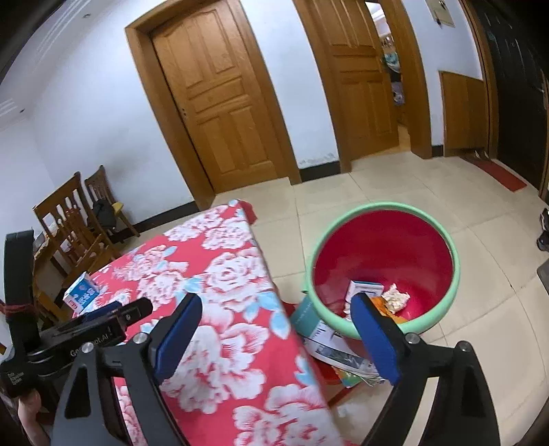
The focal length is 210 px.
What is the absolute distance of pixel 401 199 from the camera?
121.4cm

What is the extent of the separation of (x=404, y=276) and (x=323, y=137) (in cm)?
141.4

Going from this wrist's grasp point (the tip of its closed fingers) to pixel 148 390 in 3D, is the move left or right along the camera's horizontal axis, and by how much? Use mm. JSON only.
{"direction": "left", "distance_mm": 42}

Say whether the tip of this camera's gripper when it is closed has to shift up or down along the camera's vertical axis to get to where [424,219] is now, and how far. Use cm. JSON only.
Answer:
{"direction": "up", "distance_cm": 6.9}

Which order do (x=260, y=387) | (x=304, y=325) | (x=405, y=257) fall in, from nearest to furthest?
(x=260, y=387), (x=405, y=257), (x=304, y=325)

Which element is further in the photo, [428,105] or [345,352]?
[428,105]

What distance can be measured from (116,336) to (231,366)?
5.32 inches

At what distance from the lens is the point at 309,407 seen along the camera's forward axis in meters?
0.144

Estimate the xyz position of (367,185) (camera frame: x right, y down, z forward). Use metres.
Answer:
(0.693, -0.400, 1.450)

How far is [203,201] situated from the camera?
190.2 centimetres

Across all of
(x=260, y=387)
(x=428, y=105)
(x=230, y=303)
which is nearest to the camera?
(x=260, y=387)

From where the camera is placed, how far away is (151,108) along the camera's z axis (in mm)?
1283

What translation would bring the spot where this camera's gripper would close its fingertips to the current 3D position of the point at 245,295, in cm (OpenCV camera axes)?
(-4.1, 4.0, 14.7)

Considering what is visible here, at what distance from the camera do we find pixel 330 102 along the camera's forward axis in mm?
1328

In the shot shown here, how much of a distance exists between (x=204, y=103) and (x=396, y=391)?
205.3cm

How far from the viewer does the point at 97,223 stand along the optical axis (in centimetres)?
100.5

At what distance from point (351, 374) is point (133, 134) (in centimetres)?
216.8

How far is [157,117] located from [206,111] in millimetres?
452

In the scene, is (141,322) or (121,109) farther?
(121,109)

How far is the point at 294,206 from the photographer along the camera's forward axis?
1502 millimetres

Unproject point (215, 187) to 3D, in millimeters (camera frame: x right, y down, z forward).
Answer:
(-608, -521, 2068)

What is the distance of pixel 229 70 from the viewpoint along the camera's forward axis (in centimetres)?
132.3

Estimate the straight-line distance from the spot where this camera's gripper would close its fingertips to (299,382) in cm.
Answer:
11.0

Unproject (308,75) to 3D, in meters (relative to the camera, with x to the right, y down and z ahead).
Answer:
(0.241, -1.189, 1.194)

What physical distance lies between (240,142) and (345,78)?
113.6 cm

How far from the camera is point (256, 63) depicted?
1.138 metres

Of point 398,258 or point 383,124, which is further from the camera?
point 383,124
